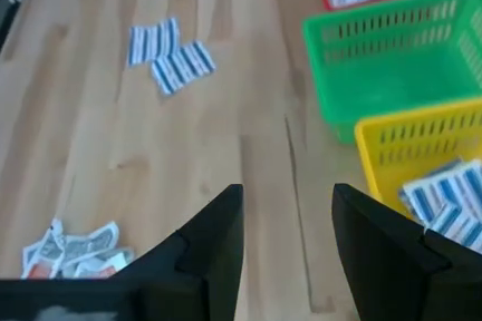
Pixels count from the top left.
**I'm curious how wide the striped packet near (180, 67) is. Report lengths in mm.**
64 millimeters

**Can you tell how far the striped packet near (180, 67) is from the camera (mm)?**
395 millimeters

